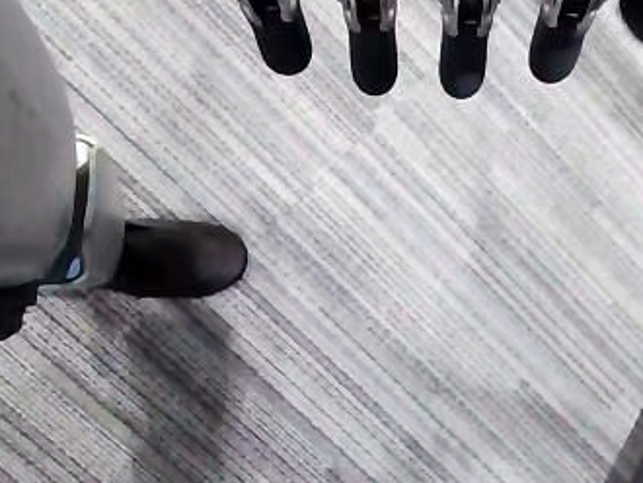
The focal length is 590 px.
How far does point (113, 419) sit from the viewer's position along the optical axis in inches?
21.54

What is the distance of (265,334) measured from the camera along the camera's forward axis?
0.58 meters

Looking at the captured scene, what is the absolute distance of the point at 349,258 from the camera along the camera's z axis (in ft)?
2.00

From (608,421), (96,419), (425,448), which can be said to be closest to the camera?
(96,419)

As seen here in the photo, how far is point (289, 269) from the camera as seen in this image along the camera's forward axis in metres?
0.60

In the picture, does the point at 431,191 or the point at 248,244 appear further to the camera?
the point at 431,191

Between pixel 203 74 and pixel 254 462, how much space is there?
14.53 inches

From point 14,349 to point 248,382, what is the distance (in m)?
0.18

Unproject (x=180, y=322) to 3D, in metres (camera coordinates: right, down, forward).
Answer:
(-0.122, 0.072, 0.571)

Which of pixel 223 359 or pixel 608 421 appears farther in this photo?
pixel 608 421

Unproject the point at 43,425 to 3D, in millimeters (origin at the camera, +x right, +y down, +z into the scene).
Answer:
(-217, 147, 538)

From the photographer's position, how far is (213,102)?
23.98 inches

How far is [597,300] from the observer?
2.148ft

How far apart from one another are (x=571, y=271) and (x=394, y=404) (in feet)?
0.86

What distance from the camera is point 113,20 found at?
604 millimetres

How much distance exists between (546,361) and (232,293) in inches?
13.46

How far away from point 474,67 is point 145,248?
0.41 metres

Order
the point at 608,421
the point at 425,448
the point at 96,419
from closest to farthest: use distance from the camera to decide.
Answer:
the point at 96,419, the point at 425,448, the point at 608,421

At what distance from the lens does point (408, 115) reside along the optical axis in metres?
0.65

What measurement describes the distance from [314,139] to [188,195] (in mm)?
135

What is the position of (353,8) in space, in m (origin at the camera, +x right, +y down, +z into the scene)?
(0.009, -0.061, 0.154)

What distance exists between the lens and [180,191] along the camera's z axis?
0.59 m
